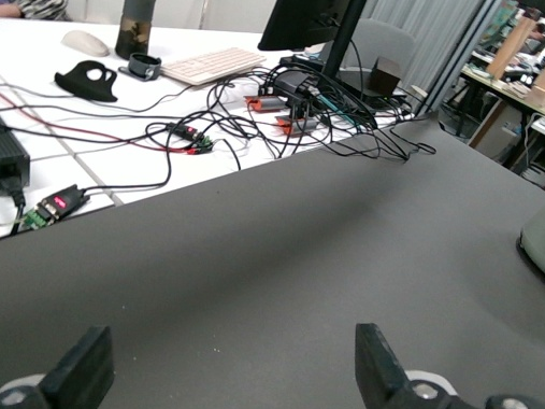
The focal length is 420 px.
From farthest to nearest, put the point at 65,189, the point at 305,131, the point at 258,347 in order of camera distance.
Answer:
the point at 305,131, the point at 65,189, the point at 258,347

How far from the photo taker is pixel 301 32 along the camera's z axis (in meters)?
1.007

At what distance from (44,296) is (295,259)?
33.0 centimetres

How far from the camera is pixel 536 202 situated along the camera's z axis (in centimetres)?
115.7

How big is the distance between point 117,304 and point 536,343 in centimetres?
62.5

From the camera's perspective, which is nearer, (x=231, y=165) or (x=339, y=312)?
(x=339, y=312)

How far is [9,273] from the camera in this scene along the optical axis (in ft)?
1.428

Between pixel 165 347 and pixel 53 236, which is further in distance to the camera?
pixel 53 236

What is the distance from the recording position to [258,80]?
3.844 ft

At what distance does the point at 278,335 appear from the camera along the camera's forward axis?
497 millimetres

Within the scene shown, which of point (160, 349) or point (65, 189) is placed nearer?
point (160, 349)

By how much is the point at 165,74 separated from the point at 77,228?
586mm

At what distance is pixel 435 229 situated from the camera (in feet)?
2.743

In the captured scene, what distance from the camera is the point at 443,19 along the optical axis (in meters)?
2.265

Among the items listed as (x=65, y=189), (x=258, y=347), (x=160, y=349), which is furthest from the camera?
(x=65, y=189)

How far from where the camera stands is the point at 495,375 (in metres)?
0.570

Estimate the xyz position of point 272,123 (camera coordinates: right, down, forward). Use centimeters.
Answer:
(-0.1, -19.2, 98.1)

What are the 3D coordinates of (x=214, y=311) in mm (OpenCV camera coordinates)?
(-69, 126, 492)

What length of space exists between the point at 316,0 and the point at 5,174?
76.9 centimetres

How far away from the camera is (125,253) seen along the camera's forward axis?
514 mm

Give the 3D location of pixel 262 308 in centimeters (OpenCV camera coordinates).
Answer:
(-1.2, 12.9, 52.2)

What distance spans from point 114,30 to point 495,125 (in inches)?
102.14

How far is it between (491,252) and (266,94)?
620mm
